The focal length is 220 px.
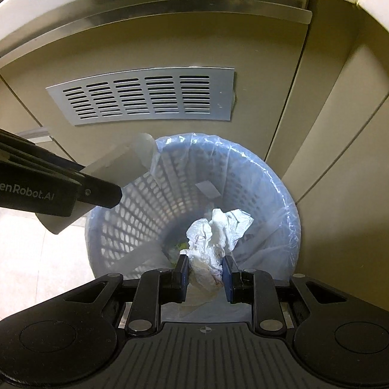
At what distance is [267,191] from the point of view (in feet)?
0.841

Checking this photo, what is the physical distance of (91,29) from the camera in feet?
0.484

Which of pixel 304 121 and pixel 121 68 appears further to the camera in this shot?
pixel 304 121

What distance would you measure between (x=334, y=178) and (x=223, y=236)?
124 mm

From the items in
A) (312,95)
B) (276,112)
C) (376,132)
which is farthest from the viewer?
(276,112)

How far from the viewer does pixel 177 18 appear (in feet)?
0.463

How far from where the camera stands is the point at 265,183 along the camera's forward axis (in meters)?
0.256

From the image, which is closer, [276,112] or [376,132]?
[376,132]

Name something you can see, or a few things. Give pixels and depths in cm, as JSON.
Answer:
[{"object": "bin", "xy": [134, 210], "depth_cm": 31.4}, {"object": "slotted metal vent", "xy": [149, 96], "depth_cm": 23.2}, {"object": "crumpled white tissue", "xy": [215, 236], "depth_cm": 15.1}]

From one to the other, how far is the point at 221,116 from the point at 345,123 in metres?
0.138

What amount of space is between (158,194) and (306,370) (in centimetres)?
31.5

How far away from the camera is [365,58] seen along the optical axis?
0.368 feet

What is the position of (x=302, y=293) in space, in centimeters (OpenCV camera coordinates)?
(3.8, 3.5, 6.7)

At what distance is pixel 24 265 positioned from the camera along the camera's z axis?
27.83 inches

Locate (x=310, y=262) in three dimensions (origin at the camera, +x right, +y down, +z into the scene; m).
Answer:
(0.131, 0.076, 0.223)

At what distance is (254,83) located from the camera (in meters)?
0.199

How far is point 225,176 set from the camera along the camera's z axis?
0.307m

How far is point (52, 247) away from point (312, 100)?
3.009ft
